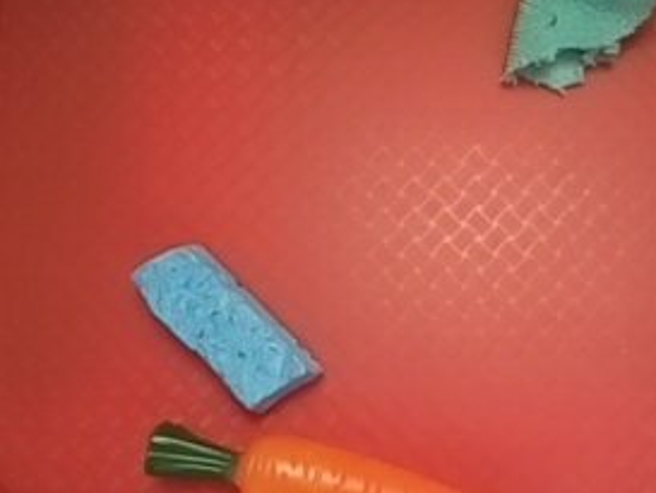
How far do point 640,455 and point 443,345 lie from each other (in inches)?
3.48

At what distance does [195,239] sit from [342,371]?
8.0cm

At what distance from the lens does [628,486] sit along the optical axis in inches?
11.20

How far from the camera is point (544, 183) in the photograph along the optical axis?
1.038 feet

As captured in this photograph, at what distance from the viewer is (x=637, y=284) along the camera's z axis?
0.30 meters

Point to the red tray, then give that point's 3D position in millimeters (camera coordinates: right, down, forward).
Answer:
(450, 121), at (49, -51, 327)

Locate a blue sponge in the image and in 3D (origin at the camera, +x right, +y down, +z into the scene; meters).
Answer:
[224,328], at (-0.039, 0.030, 0.306)

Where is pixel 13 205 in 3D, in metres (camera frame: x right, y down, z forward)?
(-0.128, -0.016, 0.346)

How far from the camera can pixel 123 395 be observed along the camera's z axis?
1.056ft

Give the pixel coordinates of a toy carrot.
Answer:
(330,479)

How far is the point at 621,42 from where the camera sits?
0.32 meters

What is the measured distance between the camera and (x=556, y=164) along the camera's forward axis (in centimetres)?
31.7

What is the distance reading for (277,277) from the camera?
12.72 inches

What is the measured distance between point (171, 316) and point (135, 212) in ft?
0.17

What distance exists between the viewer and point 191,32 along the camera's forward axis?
1.152 ft

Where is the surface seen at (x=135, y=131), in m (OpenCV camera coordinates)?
(-0.078, -0.047, 0.345)

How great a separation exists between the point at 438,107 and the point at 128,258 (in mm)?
139
